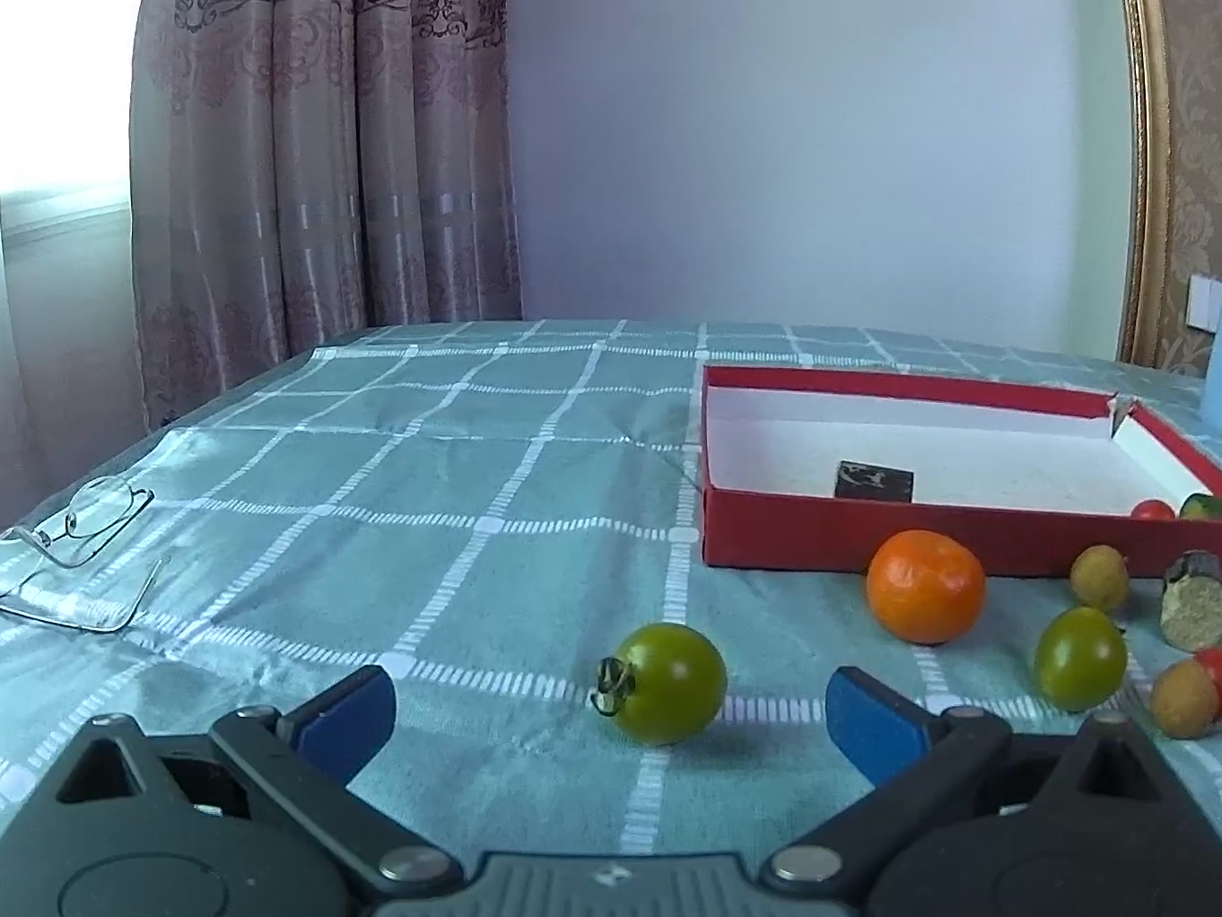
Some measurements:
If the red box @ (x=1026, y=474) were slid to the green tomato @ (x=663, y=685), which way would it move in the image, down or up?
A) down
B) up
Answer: A) down
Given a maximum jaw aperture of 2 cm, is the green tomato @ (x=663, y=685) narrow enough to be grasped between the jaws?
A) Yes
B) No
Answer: B) No
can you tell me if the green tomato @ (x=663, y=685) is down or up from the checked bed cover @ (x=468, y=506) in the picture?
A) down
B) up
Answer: A) down
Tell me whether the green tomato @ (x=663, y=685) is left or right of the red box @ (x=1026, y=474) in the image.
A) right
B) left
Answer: B) left
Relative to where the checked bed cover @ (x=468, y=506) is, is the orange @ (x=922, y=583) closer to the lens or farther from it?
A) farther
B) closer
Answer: B) closer
